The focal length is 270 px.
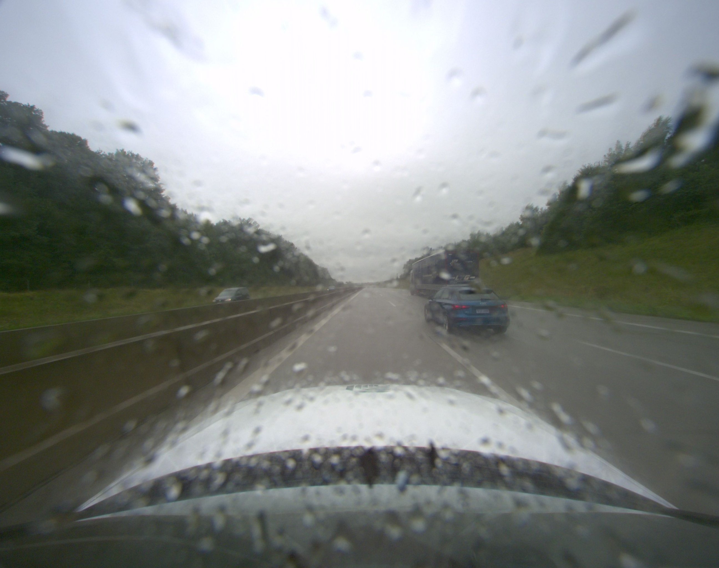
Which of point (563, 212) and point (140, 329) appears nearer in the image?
point (140, 329)

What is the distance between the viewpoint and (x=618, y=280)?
18.7 metres

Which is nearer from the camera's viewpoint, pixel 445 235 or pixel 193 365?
pixel 193 365

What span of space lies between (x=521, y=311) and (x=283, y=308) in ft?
21.5

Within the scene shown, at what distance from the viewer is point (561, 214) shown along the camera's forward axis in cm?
3288

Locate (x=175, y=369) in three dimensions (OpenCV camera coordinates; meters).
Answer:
(-2.61, 1.18, 3.71)

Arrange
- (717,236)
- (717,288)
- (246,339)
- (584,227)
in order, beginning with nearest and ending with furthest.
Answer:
(246,339)
(717,288)
(717,236)
(584,227)

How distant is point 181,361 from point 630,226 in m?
34.6

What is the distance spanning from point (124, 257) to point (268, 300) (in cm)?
4150

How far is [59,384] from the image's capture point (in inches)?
92.2

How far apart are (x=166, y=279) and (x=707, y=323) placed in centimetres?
6189

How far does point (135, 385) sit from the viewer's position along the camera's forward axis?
3.05 meters

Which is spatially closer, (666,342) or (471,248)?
(666,342)

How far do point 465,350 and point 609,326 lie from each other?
6.31 m

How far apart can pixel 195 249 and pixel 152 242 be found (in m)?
10.1

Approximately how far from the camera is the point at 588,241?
94.1ft

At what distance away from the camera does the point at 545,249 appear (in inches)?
1418

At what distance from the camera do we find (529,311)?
19.6 ft

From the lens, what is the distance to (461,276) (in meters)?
19.2

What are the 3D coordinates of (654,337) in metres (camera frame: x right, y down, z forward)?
(7.51, 1.40, 6.96)

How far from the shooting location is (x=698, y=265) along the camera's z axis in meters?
15.4

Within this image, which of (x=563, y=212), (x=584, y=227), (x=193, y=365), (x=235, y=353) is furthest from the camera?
(x=563, y=212)

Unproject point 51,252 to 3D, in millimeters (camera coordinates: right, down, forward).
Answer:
(-37719, -3504, 32369)
